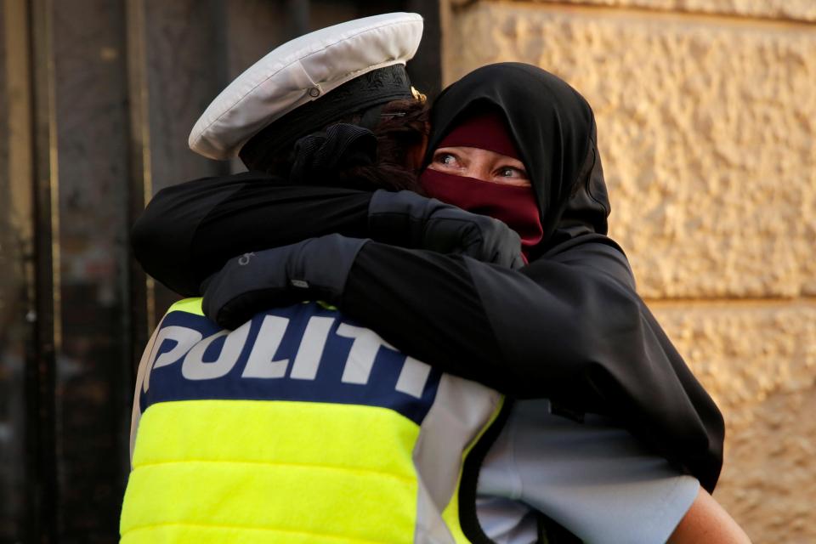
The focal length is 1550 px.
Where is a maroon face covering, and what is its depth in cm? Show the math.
Pixel: (487, 191)
Edges: (453, 130), (531, 247)
Size in pixels = sqrt((531 - 453)**2 + (247 - 130)**2) = 141 px
True size ~ 15.4 cm
Distance from the camera = focal length * true size / size in pixels = 1550 * 15.4 / 141 = 169.3 cm
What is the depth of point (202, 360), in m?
1.54
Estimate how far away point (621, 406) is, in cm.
145.8
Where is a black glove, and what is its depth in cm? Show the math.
Pixel: (280, 279)
Edges: (203, 304), (365, 243)
Size in pixels = sqrt((365 - 203)**2 + (304 - 243)**2) = 173 px
True size ~ 17.0 cm
Distance from the camera = focal length * true size / size in pixels = 1550 * 17.0 / 173 = 152.3 cm
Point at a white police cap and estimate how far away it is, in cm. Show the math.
Pixel: (303, 77)
Edges: (189, 140), (420, 16)
Size in pixels = sqrt((420 - 189)**2 + (140 - 16)**2) = 262 px
True size ~ 29.3 cm
Distance from the camera = focal length * true size / size in pixels = 1550 * 29.3 / 262 = 173.3 cm
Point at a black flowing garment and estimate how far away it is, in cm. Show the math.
Pixel: (468, 297)
Edges: (171, 187), (719, 412)
Size in pixels = sqrt((719 - 171)**2 + (412 - 187)**2) = 592 px
True size ~ 57.5 cm
Distance from the camera = focal length * true size / size in pixels = 1550 * 57.5 / 592 = 150.5 cm
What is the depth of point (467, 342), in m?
1.43
